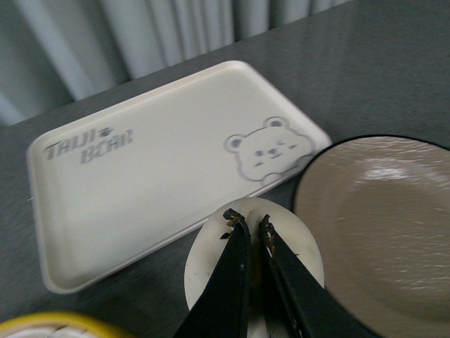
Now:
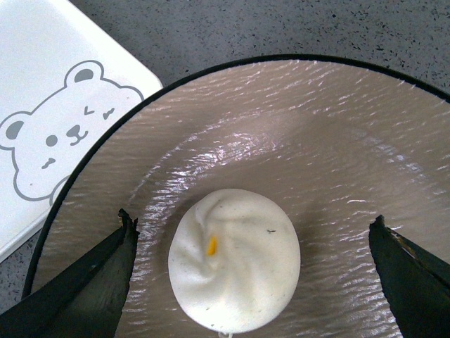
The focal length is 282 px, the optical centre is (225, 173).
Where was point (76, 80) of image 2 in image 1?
[271, 125]
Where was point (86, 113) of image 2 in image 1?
[278, 143]
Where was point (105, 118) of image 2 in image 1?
[289, 149]
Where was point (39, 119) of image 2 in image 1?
[250, 141]
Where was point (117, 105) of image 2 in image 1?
[297, 144]
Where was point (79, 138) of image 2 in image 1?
[275, 155]
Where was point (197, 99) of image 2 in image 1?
[365, 148]
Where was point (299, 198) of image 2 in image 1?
[408, 200]
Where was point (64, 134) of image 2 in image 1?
[266, 152]
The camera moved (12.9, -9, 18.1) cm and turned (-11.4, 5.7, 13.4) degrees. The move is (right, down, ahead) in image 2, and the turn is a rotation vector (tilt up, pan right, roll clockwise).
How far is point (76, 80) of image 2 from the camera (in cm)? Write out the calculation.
In image 1: (271, 125)
Lens distortion: small
Corrected for the turn = (271, 125) rotated by (11.4, -5.7, -13.4) degrees = (225, 59)
Shift in x = 225 − 76 = 149 px
Pixels from centre = 225 − 225 = 0 px
Depth = (focal length × move right − pixels from centre × move ahead) / shift = (282 × 12.9 − 0 × 18.1) / 149 = (3637.8 − 0) / 149 = 3637.8 / 149 = 24.4 cm
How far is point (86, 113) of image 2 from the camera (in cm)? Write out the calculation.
In image 1: (278, 143)
Lens distortion: small
Corrected for the turn = (278, 143) rotated by (11.4, -5.7, -13.4) degrees = (236, 77)
Shift in x = 236 − 86 = 150 px
Pixels from centre = 236 − 225 = 11 px
Depth = (focal length × move right − pixels from centre × move ahead) / shift = (282 × 12.9 − 11 × 18.1) / 150 = (3637.8 − 199.1) / 150 = 3438.7 / 150 = 22.9 cm
